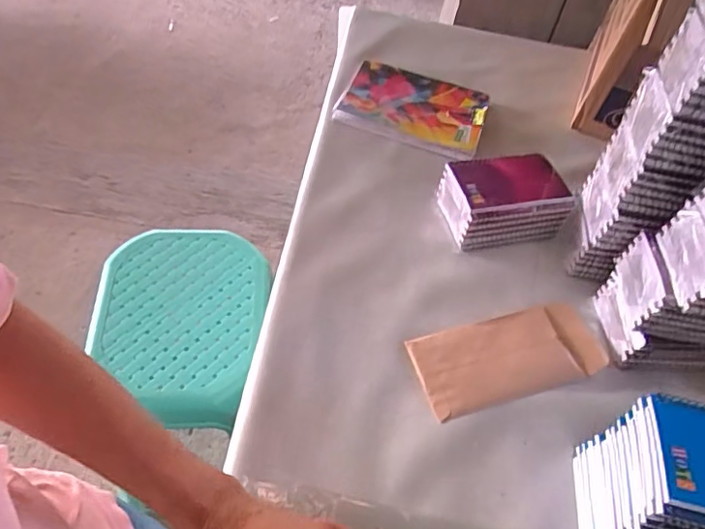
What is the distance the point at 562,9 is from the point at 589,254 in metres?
0.523

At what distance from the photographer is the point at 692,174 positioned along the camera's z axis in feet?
1.614

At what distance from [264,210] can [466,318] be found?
43.15 inches

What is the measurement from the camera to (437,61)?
80.5cm

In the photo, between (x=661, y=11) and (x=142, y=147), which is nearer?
(x=661, y=11)

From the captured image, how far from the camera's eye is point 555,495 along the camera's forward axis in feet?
1.591

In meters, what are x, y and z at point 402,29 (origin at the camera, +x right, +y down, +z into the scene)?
(0.076, -0.357, 0.825)

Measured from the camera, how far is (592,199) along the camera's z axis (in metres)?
0.583

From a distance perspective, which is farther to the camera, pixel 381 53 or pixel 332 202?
pixel 381 53

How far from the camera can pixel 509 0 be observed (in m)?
0.932

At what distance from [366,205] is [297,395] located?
24.8 centimetres

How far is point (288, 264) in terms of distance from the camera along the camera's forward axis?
60.5 centimetres

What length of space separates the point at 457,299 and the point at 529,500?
0.679 feet

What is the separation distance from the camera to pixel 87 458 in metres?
0.333

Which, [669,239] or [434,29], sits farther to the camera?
[434,29]

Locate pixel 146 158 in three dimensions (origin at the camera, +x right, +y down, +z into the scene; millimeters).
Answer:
(-634, -326, 1664)

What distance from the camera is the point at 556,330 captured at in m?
0.569

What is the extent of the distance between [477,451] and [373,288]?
7.76 inches

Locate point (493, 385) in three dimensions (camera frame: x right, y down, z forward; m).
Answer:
(0.138, 0.118, 0.536)

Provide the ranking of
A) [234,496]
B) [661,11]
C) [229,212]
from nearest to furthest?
[234,496] → [661,11] → [229,212]

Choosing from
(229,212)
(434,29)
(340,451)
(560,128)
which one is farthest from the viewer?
(229,212)

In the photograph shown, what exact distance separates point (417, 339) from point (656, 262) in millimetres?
237

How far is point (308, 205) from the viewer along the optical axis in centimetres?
64.8
